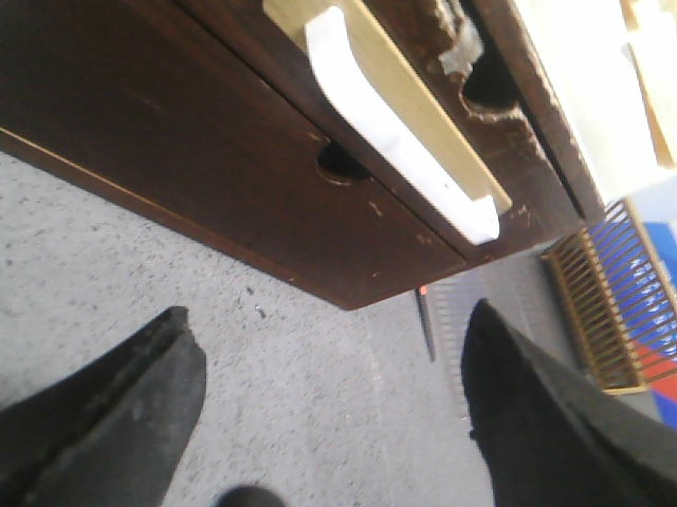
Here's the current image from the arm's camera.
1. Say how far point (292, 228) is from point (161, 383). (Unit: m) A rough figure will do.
I'd say 0.23 meters.
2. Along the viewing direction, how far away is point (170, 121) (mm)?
The depth is 226 millimeters.
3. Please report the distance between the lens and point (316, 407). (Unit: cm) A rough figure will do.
Roughly 36 centimeters.
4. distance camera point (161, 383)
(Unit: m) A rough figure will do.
About 0.09 meters from the camera.
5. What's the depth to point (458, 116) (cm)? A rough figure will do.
24 centimeters from the camera.
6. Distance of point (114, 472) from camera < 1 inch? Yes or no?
no
